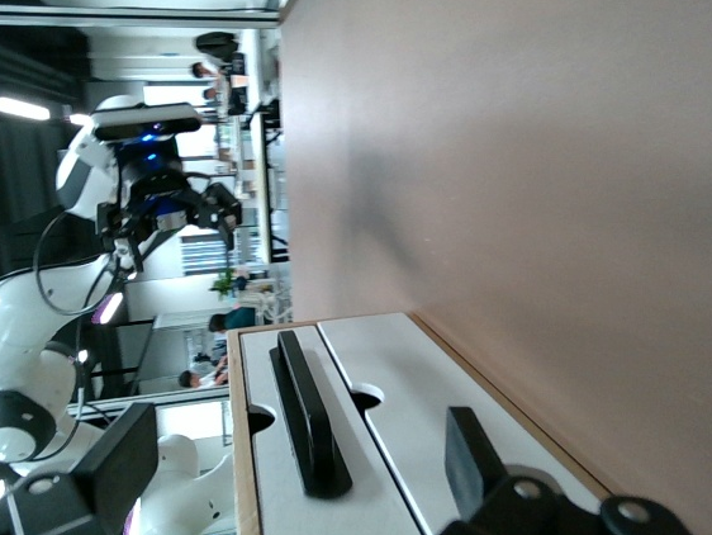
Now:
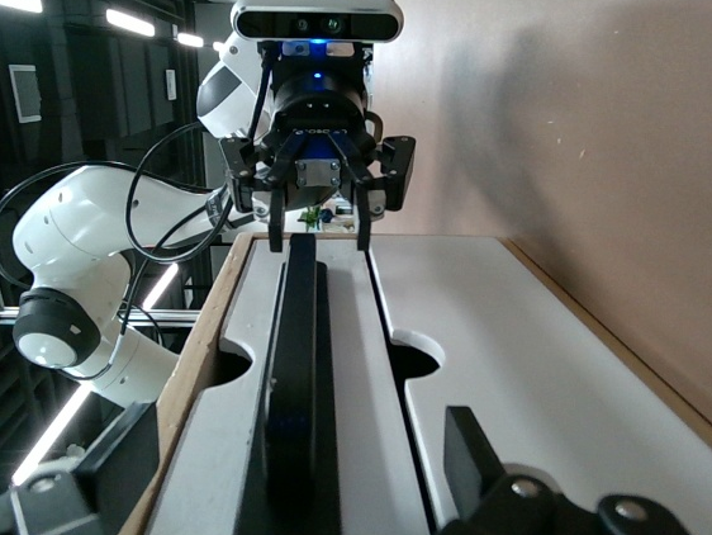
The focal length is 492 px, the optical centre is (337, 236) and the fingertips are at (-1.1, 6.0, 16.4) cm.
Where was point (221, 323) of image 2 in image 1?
[245, 395]
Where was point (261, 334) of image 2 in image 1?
[273, 397]
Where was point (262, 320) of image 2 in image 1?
[271, 389]
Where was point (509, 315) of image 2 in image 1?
[417, 366]
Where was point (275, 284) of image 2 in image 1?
[269, 364]
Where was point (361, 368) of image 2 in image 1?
[340, 410]
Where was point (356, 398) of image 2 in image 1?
[342, 425]
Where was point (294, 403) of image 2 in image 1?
[323, 422]
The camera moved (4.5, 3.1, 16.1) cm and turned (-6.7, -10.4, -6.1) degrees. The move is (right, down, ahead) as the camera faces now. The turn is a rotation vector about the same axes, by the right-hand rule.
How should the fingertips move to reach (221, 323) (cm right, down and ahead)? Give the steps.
In image 1: (245, 395)
Lens distortion: small
Without the rotation = (245, 395) rotated by (6.7, 10.4, 6.1) degrees = (324, 326)
Disparity in x = 324 − 221 = 103 px
Pixels from centre = 324 − 337 = -13 px
Depth = (focal length × move right − pixels from centre × move ahead) / disparity = (492 × 4.5 − (-13) × 16.1) / 103 = (2214 − (-209.3)) / 103 = 2423.3 / 103 = 23.5 cm
Right of the camera = (x − centre x) × depth / focal length = (221 − 337) × 23.5 / 492 = -5.5 cm
Down from the camera = (y − centre y) × depth / focal length = (323 − 236) × 23.5 / 492 = 4.2 cm
Offset = (right, down, depth) − fingertips = (-5.5, 4.2, 23.5) − (-1.1, 6.0, 16.4) = (-4.4, -1.8, 7.1) cm
Between the fingers? no
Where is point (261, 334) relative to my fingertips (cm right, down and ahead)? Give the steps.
In image 1: (273, 397)
Lens distortion: small
Without the rotation = (273, 397) rotated by (6.7, 10.4, 6.1) degrees = (350, 331)
Disparity in x = 350 − 261 = 89 px
Pixels from centre = 350 − 337 = 13 px
Depth = (focal length × move right − pixels from centre × move ahead) / disparity = (492 × 4.5 − 13 × 16.1) / 89 = (2214 − 209.3) / 89 = 2004.7 / 89 = 22.5 cm
Right of the camera = (x − centre x) × depth / focal length = (261 − 337) × 22.5 / 492 = -3.5 cm
Down from the camera = (y − centre y) × depth / focal length = (334 − 236) × 22.5 / 492 = 4.5 cm
Offset = (right, down, depth) − fingertips = (-3.5, 4.5, 22.5) − (-1.1, 6.0, 16.4) = (-2.4, -1.5, 6.1) cm
Between the fingers? no
